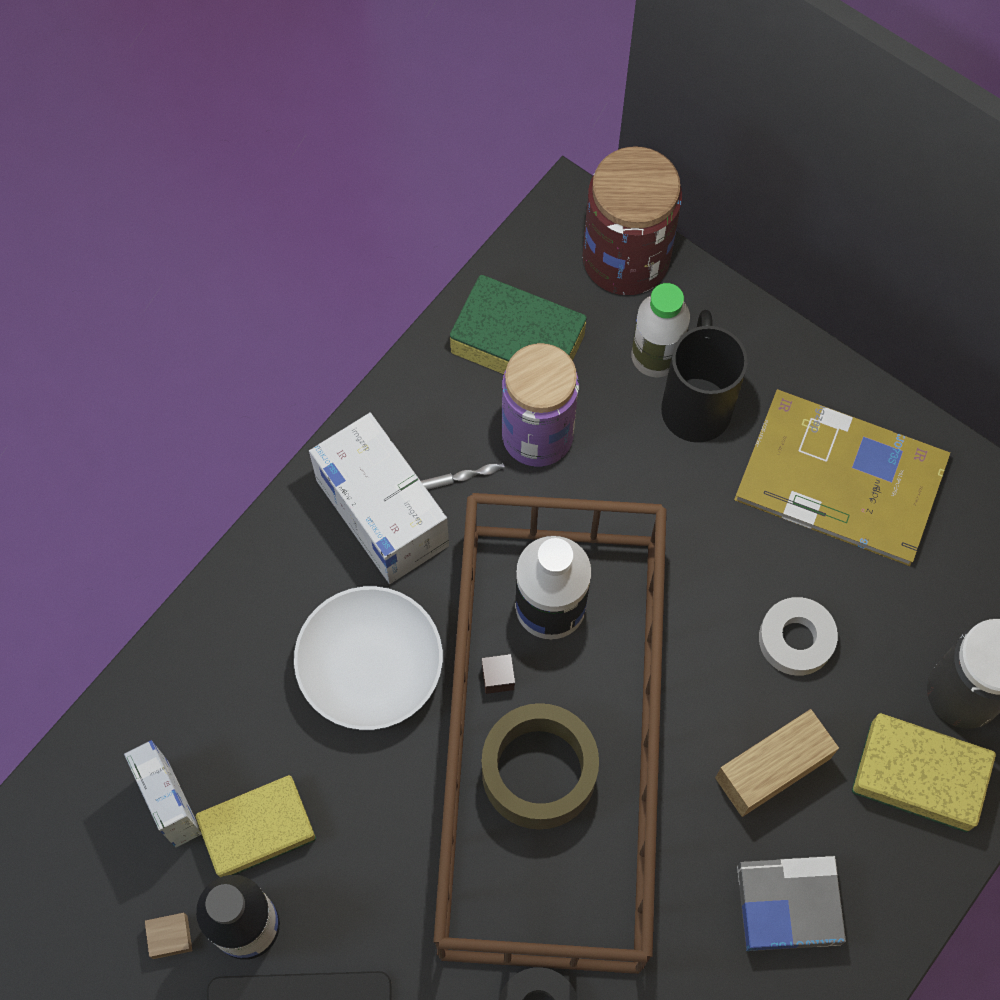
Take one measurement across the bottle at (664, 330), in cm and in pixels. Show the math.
Actual size ≈ 4.5 cm
Opposite edges: (636, 325), (683, 334)
Apparent size = √((683 - 636)² + (334 - 325)²) = 48 px
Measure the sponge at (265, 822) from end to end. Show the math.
Actual size ≈ 9.0 cm
Opposite edges: (207, 847), (303, 807)
Apparent size = √((303 - 207)² + (847 - 807)²) = 104 px
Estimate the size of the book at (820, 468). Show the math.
Actual size ≈ 17.5 cm
Opposite edges: (756, 444), (930, 509)
Apparent size = √((930 - 756)² + (509 - 444)²) = 186 px
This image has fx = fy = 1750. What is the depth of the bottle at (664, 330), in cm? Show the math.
Depth = focal length × actual size / apparent size = 1750 × 4.5 / 48 = 164.1 cm
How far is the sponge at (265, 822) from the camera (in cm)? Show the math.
Depth = focal length × actual size / apparent size = 1750 × 9.0 / 104 = 151.4 cm
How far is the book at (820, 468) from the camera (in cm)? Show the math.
Depth = focal length × actual size / apparent size = 1750 × 17.5 / 186 = 164.7 cm
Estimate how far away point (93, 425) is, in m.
2.364
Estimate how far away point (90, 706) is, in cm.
160.3
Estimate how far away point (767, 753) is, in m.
1.544
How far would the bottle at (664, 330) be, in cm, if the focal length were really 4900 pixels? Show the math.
Depth = focal length × actual size / apparent size = 4900 × 4.5 / 48 = 459.4 cm
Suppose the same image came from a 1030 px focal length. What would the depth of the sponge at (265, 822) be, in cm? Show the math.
Depth = focal length × actual size / apparent size = 1030 × 9.0 / 104 = 89.1 cm
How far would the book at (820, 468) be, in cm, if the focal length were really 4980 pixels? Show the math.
Depth = focal length × actual size / apparent size = 4980 × 17.5 / 186 = 468.5 cm
